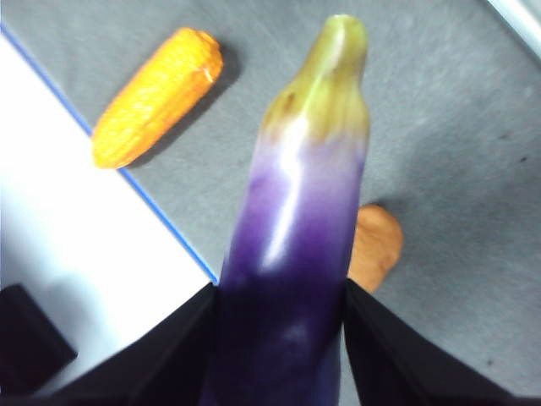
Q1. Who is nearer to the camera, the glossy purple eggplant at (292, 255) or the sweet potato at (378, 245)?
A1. The glossy purple eggplant.

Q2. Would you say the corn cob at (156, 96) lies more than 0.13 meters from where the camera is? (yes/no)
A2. Yes.

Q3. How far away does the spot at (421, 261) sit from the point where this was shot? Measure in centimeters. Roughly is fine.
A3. 31 centimeters.

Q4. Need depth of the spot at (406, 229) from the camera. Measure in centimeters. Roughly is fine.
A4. 31 centimeters.

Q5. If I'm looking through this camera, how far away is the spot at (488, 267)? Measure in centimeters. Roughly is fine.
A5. 31 centimeters.

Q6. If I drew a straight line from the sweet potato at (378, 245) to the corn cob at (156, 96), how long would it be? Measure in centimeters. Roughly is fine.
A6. 20 centimeters.

